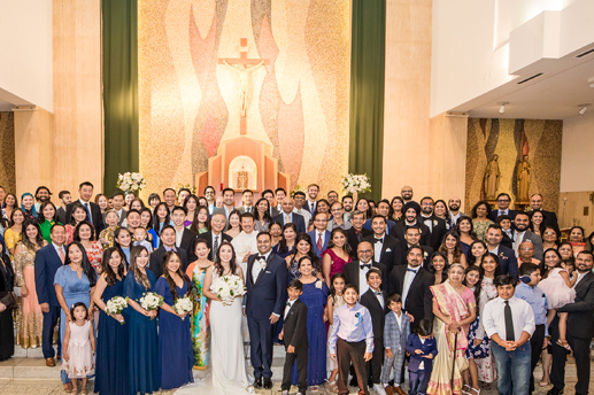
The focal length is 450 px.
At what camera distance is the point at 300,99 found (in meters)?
12.9

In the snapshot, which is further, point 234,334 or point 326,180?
point 326,180

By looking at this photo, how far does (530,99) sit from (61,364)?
10846mm

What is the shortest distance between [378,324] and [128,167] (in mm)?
8978

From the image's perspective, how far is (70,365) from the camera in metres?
4.48

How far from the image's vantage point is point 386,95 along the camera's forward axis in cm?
1273

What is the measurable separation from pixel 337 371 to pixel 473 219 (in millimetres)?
3650

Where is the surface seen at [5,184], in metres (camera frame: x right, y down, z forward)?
(-7.97, -0.37, 11.55)

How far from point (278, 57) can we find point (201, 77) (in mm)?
2202

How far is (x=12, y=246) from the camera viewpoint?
17.4 feet

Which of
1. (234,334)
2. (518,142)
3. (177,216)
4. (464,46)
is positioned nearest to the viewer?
(234,334)

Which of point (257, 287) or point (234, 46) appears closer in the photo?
point (257, 287)

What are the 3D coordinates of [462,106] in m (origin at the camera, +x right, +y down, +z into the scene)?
(3.85, -2.11, 11.41)

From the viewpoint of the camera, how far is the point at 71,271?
4647 mm

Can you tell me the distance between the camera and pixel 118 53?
38.7ft

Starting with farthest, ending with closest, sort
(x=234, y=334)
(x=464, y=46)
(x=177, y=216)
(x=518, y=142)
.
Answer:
(x=518, y=142), (x=464, y=46), (x=177, y=216), (x=234, y=334)

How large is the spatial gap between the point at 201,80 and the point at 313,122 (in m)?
3.31

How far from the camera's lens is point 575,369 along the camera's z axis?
5967mm

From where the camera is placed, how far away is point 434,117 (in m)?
12.5

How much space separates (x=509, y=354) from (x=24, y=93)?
10692 mm

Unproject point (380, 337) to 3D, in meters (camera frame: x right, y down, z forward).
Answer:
(0.89, 1.51, 4.83)

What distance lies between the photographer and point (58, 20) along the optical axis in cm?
1151

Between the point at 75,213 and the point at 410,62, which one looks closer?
the point at 75,213
